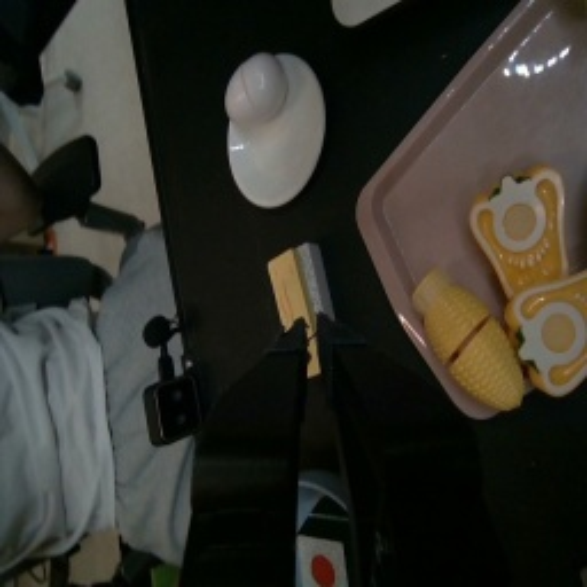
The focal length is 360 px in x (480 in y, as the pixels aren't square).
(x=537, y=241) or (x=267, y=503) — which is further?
(x=537, y=241)

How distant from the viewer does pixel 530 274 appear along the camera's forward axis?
0.209 meters

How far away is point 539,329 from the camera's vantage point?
0.667 ft

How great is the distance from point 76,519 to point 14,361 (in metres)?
0.191

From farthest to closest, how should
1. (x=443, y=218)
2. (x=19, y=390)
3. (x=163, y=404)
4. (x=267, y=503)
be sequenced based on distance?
(x=19, y=390) → (x=163, y=404) → (x=443, y=218) → (x=267, y=503)

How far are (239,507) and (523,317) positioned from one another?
7.82 inches

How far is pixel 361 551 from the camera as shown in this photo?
101 mm

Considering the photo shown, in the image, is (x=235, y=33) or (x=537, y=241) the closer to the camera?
(x=537, y=241)

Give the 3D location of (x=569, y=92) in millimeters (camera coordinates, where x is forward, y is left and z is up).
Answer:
(217, -167, 91)

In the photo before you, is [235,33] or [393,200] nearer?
[393,200]

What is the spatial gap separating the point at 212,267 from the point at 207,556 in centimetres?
31.4

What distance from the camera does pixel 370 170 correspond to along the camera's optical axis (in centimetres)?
28.1

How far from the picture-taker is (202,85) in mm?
374

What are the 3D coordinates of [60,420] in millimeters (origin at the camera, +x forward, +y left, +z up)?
(508, 334, -138)

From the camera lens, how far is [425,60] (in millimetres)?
262

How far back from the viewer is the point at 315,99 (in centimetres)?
30.1

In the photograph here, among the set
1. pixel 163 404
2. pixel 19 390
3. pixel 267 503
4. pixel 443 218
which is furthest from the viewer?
pixel 19 390

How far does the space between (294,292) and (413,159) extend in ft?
0.378

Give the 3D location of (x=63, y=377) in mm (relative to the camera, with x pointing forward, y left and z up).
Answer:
(516, 336, -93)

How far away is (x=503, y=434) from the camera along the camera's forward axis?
23.6 centimetres

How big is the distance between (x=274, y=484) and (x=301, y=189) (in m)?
0.256

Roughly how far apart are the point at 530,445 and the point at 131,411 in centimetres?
47.7

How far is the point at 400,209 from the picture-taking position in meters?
0.267
